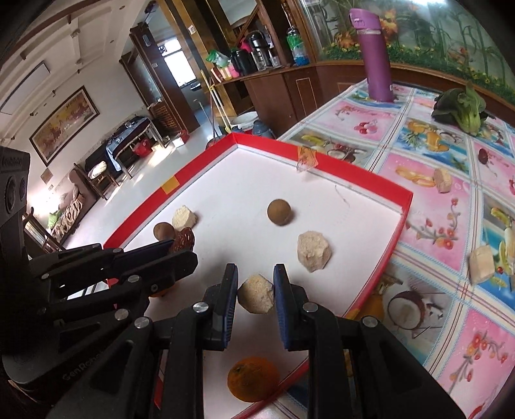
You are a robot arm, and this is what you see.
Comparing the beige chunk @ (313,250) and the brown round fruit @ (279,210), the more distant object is the brown round fruit.
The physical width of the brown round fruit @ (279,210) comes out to 20 mm.
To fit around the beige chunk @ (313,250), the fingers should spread 25 mm.
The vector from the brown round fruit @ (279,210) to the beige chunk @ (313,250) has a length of 49 mm.
